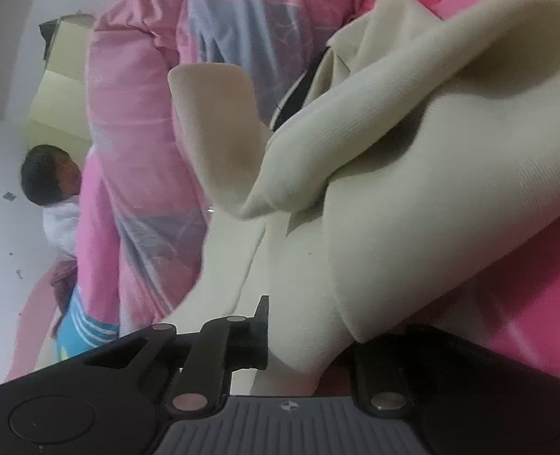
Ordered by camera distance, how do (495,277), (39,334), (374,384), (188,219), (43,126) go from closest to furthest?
(374,384) < (495,277) < (188,219) < (39,334) < (43,126)

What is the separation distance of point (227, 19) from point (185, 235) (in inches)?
12.20

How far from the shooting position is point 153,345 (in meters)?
0.079

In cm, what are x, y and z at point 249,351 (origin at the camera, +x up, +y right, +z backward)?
(-3.5, -0.9, -9.0)

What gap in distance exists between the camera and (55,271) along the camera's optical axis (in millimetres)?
1017

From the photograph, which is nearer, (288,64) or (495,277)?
(495,277)

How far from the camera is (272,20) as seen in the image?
0.966 feet

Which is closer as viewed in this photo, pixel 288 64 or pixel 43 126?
pixel 288 64

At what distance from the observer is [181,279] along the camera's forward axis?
51.1cm

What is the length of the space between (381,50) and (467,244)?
0.173m

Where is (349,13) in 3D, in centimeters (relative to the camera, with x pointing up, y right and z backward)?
(22.8, 7.2, -30.5)

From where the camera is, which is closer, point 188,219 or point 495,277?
point 495,277

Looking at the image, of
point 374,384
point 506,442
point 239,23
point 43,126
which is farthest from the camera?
point 43,126

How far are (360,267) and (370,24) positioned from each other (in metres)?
0.197

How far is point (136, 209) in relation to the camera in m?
0.472

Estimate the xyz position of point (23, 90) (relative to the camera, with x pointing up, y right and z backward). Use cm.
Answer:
(110.6, -212.4, -203.1)

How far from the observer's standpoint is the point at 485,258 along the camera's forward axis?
2.49 inches

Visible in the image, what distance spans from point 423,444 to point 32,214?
2246 millimetres

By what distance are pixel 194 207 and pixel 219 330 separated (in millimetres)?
417

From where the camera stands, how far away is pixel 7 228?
150.1cm

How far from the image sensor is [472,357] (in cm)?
6.7

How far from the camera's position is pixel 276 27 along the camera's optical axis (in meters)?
0.299

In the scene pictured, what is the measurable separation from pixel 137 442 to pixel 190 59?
42.9cm
